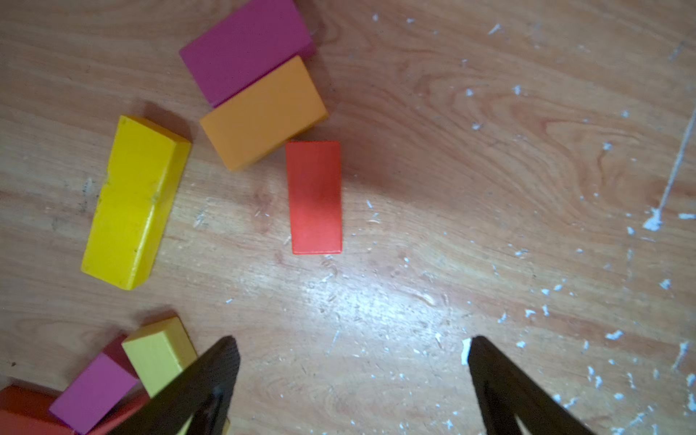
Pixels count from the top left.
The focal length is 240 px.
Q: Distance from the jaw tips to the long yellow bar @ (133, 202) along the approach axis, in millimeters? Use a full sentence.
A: Along the tool axis, the long yellow bar @ (133, 202) sits beyond the tool tip by 58 mm.
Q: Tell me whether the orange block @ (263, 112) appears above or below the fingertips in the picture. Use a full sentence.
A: In the picture, the orange block @ (263, 112) is above the fingertips.
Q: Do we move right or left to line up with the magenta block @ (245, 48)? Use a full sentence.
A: To reach the magenta block @ (245, 48), the hand has to go left.
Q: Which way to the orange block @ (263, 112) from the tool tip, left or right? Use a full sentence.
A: To center on the orange block @ (263, 112), the arm must translate left.
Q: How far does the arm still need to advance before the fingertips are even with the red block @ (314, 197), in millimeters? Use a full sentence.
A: Ignoring sideways offset, the red block @ (314, 197) is ahead of the fingertips along the tool axis by 59 mm.
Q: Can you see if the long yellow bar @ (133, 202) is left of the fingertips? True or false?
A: true
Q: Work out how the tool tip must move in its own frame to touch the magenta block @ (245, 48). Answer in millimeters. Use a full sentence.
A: You'd move 52 mm to the left, 100 mm up and 76 mm forward.
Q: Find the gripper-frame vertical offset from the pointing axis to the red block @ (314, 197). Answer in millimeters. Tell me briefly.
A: Go 34 mm up.
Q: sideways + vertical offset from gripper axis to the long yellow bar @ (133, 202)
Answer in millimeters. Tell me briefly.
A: Go 119 mm to the left and 32 mm up.
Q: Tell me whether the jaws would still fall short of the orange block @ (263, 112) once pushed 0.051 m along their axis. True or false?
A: true
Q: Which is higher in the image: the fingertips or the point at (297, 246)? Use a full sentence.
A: In the image, the point at (297, 246) appears higher than the fingertips.
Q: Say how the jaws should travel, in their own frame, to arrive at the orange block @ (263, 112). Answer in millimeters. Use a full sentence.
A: It's 45 mm to the left, 74 mm up and 69 mm forward.
